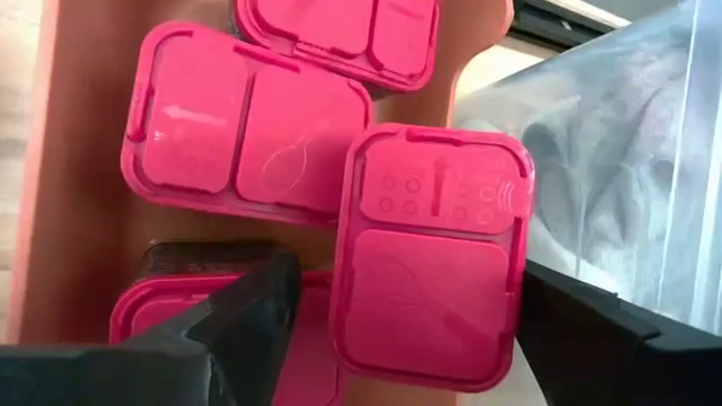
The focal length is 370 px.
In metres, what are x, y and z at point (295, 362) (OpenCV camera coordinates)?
(-0.022, 0.048, 0.112)

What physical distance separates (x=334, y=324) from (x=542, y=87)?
140 millimetres

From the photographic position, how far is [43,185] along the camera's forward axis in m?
0.084

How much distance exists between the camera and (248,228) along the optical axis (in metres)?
0.177

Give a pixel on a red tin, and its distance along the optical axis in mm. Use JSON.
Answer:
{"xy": [434, 271], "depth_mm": 86}

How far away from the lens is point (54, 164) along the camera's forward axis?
0.290 ft

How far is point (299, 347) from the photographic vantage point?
0.112m

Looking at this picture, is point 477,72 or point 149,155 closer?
point 149,155

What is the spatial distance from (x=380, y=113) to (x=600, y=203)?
113 mm

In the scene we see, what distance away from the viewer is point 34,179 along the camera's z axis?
0.081 m

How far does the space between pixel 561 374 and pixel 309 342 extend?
7.0 cm

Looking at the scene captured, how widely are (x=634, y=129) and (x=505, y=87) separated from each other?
6.2 centimetres

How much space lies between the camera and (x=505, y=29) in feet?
0.485

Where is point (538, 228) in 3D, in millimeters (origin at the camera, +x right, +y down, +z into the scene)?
(75, 10, 159)

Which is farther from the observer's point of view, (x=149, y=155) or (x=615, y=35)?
(x=615, y=35)

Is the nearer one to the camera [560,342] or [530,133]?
[560,342]

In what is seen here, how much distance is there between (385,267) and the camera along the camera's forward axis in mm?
87

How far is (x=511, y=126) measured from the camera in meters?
0.176
